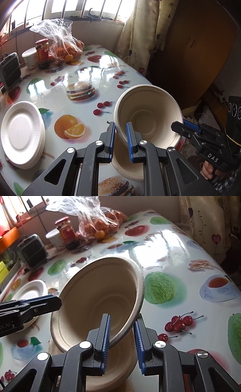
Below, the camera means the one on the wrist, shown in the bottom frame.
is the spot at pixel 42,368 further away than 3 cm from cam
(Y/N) Y
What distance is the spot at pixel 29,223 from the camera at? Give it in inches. 26.1
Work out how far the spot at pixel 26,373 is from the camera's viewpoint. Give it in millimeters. 53
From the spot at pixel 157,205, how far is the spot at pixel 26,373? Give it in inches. 32.5
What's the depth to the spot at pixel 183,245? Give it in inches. 13.2
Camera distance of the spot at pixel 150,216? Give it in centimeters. 53.0
